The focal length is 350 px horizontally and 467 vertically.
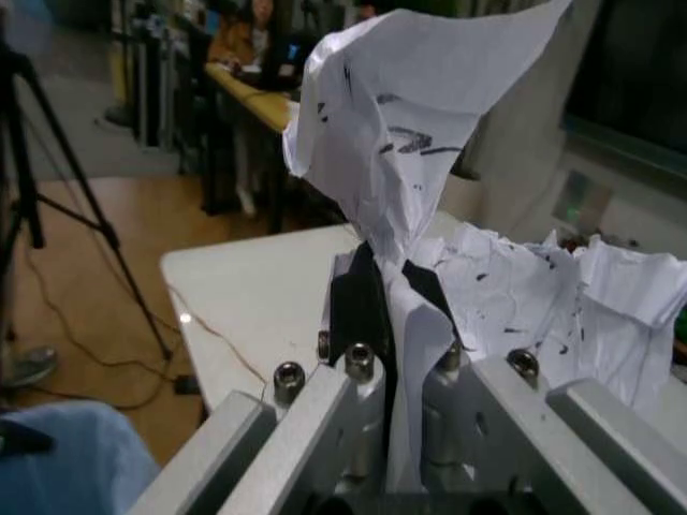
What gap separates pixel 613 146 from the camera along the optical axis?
1914 mm

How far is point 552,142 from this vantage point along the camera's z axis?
89.58 inches

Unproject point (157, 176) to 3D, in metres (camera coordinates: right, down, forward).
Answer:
(-1.422, -0.496, 2.723)

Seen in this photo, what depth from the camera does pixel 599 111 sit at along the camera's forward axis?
6.390 ft

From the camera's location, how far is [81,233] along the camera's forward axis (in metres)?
2.019

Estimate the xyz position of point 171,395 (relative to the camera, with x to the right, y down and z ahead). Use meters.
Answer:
(-0.670, 0.404, 1.390)

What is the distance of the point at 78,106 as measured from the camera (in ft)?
11.421

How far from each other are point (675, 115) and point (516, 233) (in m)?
0.955

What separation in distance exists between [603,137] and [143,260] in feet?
8.715

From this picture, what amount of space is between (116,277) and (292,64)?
1290 mm

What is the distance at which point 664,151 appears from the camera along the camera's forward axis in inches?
68.61

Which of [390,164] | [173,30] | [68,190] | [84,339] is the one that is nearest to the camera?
[390,164]

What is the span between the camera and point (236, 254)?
68.0 centimetres

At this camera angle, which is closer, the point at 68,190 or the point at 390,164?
the point at 390,164

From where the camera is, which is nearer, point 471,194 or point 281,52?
point 281,52

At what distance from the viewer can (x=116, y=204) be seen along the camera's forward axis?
2324 millimetres

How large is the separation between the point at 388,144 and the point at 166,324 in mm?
1766

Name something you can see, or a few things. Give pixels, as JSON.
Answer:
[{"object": "crumpled white paper", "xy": [430, 108]}]
